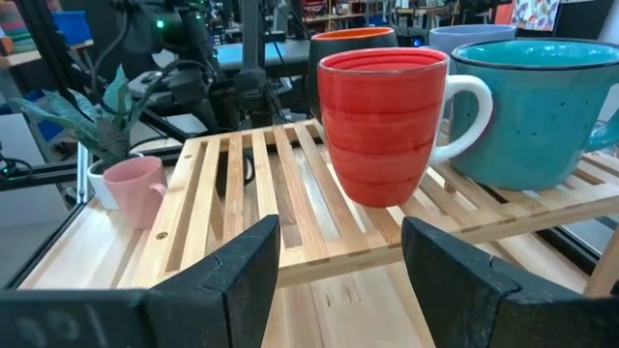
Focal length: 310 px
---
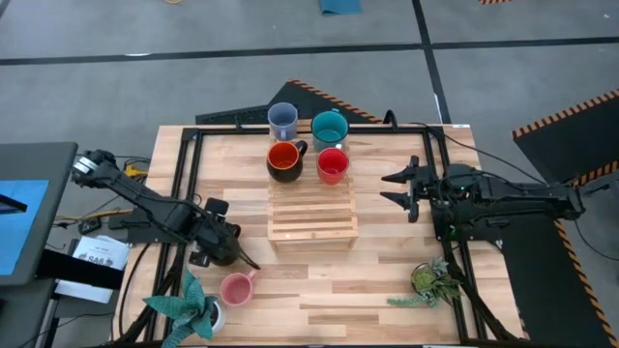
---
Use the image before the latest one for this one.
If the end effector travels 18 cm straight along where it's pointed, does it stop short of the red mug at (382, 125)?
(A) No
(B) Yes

A

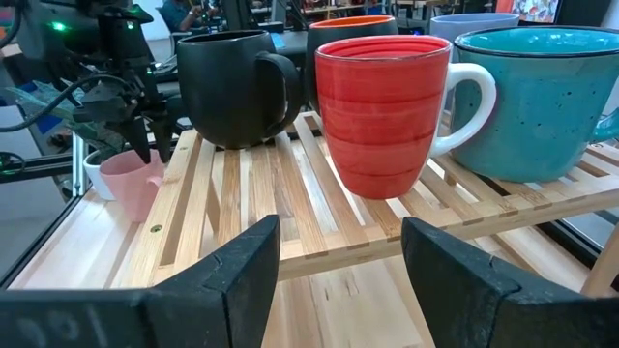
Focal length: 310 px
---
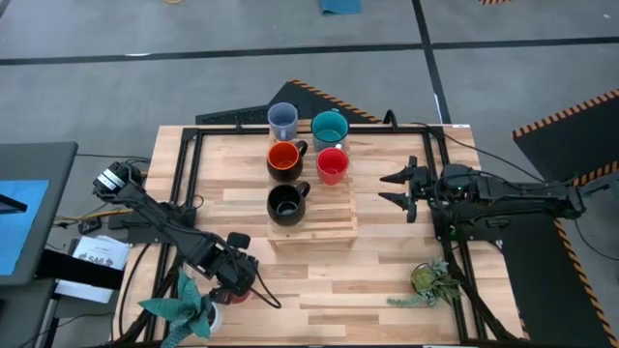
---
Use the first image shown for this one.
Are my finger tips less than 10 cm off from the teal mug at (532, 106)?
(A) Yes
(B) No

B

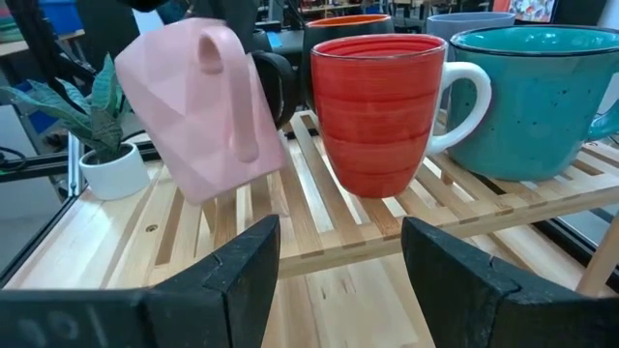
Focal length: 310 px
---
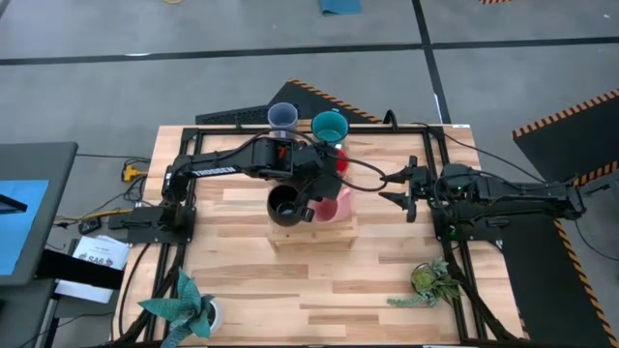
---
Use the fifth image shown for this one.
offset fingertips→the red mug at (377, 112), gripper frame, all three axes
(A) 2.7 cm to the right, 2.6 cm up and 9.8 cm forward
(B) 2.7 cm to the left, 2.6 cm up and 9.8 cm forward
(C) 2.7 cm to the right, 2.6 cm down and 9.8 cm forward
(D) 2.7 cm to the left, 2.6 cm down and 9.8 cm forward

A

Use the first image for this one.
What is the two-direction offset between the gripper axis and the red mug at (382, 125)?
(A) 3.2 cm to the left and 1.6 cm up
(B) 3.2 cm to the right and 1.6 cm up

B

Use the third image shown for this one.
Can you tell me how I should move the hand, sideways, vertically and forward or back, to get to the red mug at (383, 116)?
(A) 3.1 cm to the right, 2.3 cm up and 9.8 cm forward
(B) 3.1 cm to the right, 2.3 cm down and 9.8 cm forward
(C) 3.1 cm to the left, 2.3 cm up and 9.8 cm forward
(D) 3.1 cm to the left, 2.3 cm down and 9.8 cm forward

A

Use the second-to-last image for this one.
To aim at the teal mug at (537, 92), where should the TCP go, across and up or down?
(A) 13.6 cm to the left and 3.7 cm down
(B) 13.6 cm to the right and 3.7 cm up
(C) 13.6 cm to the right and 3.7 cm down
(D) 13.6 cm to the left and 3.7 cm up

B

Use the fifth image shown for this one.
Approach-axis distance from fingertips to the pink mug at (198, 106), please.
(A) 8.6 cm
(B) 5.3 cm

A

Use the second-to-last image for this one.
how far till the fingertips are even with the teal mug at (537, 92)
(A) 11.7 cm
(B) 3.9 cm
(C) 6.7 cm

A

